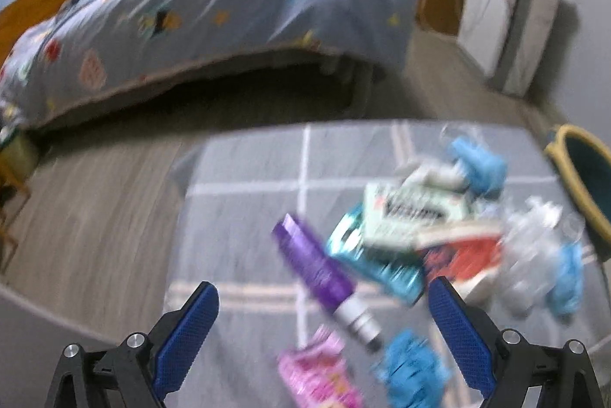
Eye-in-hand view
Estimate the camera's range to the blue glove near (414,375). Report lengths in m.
Approx. 0.155 m.
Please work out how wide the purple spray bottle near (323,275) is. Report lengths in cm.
Approx. 3.1 cm.
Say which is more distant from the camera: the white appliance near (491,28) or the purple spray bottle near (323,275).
The white appliance.
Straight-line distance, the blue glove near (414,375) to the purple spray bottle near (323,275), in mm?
Approx. 107 mm.
